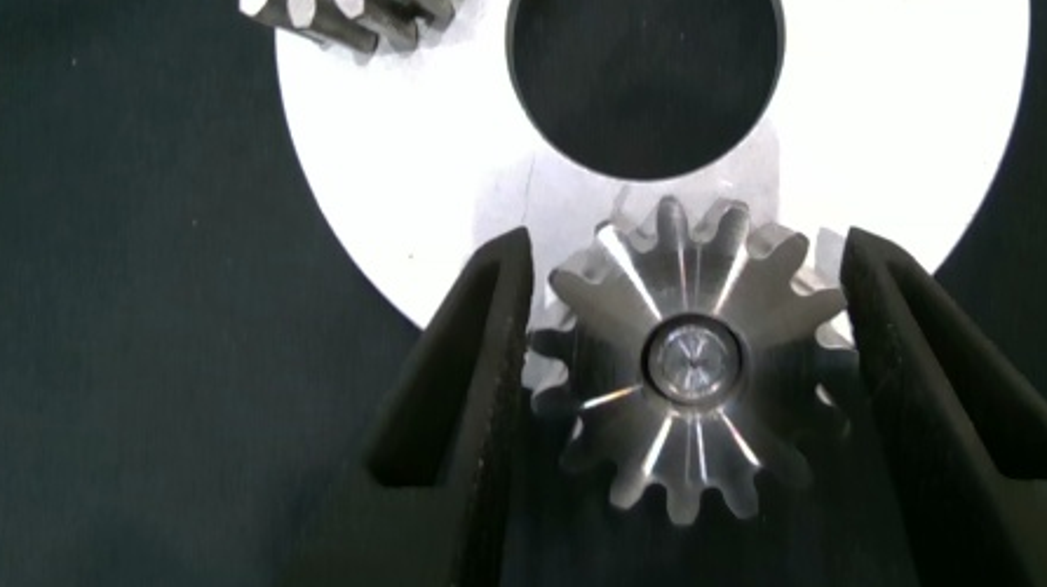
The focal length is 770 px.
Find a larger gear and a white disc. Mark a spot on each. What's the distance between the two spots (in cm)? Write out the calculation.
Larger gear: pixel (691, 386), depth ≈ 10.8 cm
White disc: pixel (395, 123), depth ≈ 14.1 cm
Gap across the image ≈ 6.8 cm
Depth gap = 14.1 - 10.8 = 3.3 cm
Straight-line distance = √(gap across the image² + depth gap²) = √(6.8² + 3.3²) = 7.6 cm
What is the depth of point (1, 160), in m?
0.15
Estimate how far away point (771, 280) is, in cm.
10.9
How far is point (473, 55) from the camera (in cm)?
13.9
